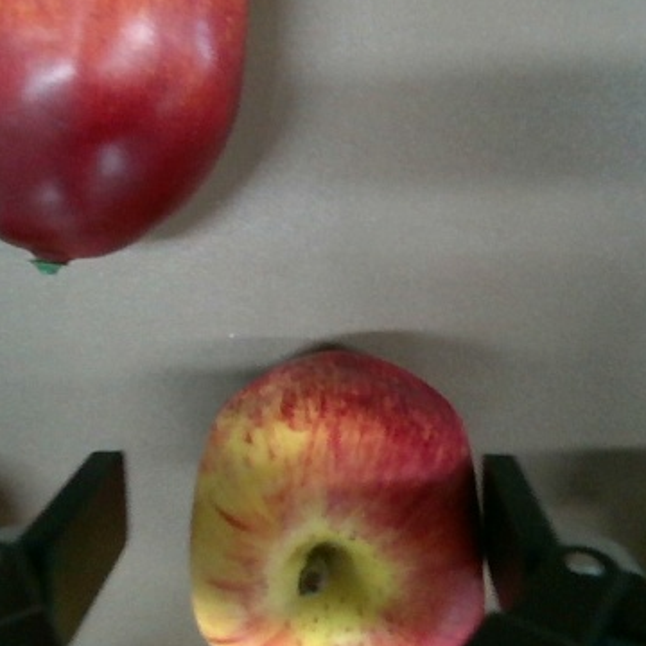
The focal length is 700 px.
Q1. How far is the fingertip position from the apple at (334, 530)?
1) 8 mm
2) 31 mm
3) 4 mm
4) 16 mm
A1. 2

